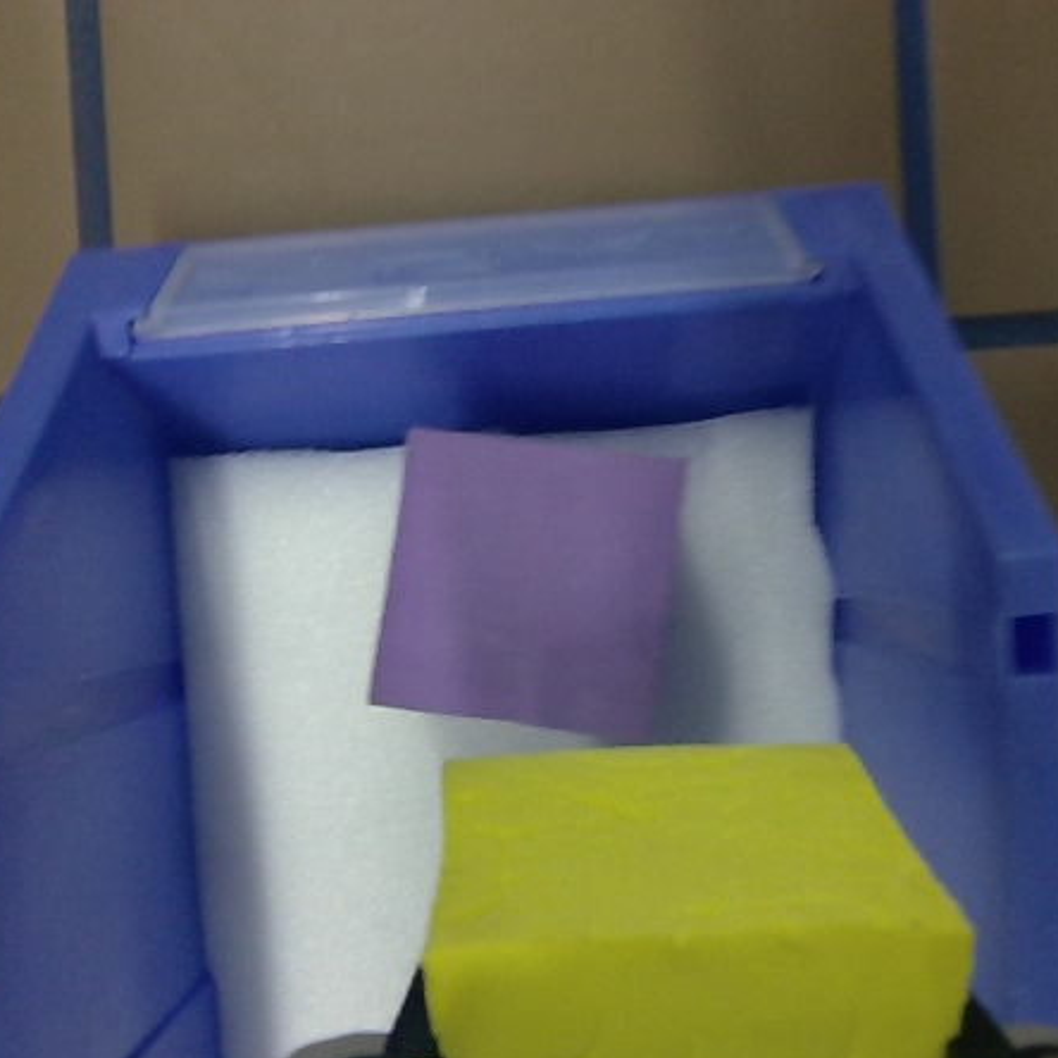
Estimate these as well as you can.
If the purple block at pixel [537, 546] rolls and bumps the yellow block at pixel [696, 942], does the yellow block at pixel [696, 942] get pushed right or left as the camera sees it?
A. left
B. right
B
A person faces the camera. To push the yellow block at pixel [696, 942] toward the purple block at pixel [537, 546], which way should they slide it, their right or left?
A. right
B. left
A
